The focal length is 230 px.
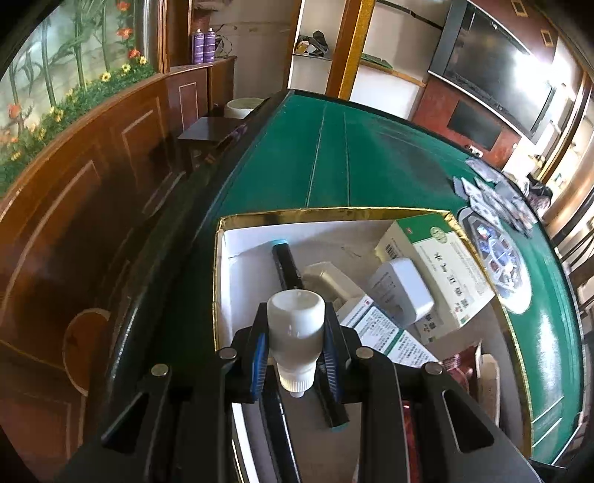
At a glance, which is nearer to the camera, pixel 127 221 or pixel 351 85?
pixel 127 221

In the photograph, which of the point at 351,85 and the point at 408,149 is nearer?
the point at 408,149

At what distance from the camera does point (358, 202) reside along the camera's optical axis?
0.246 meters

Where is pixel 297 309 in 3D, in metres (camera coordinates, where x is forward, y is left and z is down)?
(0.097, 0.000, 0.026)

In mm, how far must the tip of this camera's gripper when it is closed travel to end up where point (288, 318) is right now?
36

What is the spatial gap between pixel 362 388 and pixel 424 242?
13.3 cm

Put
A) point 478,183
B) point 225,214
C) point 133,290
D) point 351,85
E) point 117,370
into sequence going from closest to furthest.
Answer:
point 117,370
point 133,290
point 225,214
point 478,183
point 351,85

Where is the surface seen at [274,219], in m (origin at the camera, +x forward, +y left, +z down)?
(0.168, 0.016, -0.023)

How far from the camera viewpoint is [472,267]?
0.156 m

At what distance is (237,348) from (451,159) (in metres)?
0.562

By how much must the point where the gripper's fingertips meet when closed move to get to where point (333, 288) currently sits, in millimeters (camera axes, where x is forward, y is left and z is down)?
(17, -25, -9)

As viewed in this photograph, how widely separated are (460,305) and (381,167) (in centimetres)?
23.9

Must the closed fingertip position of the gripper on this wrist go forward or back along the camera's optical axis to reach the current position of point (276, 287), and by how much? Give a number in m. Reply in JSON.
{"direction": "forward", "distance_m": 0.032}

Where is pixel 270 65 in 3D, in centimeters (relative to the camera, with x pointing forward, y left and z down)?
(110.6, 16.5, -118.1)

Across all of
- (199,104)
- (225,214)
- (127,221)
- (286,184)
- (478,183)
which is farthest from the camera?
(199,104)

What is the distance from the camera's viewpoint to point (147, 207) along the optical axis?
94.5 centimetres

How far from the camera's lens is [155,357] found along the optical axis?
12.4cm

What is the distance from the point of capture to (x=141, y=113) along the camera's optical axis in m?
0.678

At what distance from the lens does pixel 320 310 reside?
99 millimetres

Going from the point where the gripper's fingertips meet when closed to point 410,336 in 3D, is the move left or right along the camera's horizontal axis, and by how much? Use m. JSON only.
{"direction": "right", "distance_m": 0.072}

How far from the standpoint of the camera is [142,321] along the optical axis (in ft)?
0.431

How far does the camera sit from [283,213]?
0.169 metres

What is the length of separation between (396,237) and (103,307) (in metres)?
0.988

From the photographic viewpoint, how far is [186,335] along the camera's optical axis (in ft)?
0.453

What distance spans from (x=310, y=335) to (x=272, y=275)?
7.8 centimetres

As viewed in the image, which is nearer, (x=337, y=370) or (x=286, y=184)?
(x=337, y=370)

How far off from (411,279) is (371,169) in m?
0.205
